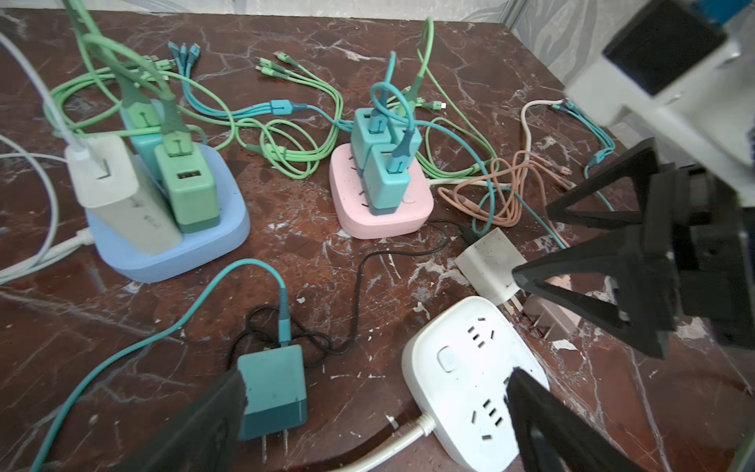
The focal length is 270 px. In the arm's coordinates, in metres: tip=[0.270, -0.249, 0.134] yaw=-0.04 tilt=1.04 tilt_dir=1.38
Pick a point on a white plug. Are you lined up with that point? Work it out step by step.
White plug: pixel (460, 359)
Where the gripper would land if it went straight down: (332, 400)
Offset right in the image ≈ 0.092 m
Offset up in the image ≈ 0.025 m
Image right, in the arm's axes = (cos(yaw), sin(yaw)) = (cos(-0.04), sin(-0.04)) = (0.999, -0.040)
Image up, in the arm's axes = (-sin(yaw), cos(yaw)) = (0.040, 0.999)
Move = offset right × image right + offset up × image up = 0.092 × (0.999, -0.040) + 0.025 × (0.040, 0.999) = (0.093, 0.021) m
Target = tip + move = (0.270, -0.249) + (0.093, 0.021) = (0.363, -0.228) m
Distance to move = √(0.093² + 0.021²) = 0.095 m
Lined up (within 0.02 m)? 0.095 ≥ 0.02, so no
